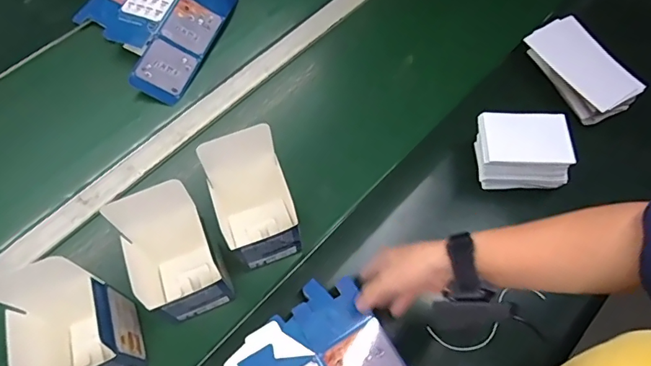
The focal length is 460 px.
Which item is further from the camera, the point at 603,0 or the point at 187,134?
the point at 603,0

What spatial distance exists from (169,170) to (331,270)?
27.5 centimetres

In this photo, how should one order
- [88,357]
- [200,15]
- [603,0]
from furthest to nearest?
[603,0], [200,15], [88,357]

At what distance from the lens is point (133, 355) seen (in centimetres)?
50.7

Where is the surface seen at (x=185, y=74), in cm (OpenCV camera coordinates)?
(-21.4, -16.6, 70.7)

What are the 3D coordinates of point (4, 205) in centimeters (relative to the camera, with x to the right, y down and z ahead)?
(-46.4, 3.3, 66.6)

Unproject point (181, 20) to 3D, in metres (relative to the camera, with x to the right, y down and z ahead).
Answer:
(-0.225, -0.255, 0.723)

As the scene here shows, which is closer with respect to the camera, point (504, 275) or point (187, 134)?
point (504, 275)

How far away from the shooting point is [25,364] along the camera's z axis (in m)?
0.45

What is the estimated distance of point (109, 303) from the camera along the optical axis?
1.608 feet

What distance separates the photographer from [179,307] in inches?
19.84

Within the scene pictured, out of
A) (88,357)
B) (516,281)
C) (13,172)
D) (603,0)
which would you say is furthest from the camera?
(603,0)

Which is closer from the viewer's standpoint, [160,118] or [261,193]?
[261,193]

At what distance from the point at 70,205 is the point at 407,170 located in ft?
1.55

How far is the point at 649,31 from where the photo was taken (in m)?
0.83

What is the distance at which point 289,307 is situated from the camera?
594 millimetres

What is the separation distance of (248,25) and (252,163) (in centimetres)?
33.8

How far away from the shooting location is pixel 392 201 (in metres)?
0.66

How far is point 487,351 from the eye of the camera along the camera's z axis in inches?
21.42

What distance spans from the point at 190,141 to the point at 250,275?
0.22 meters

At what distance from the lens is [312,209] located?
626 mm

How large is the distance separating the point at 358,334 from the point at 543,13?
722 millimetres

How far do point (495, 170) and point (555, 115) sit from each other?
10.4cm
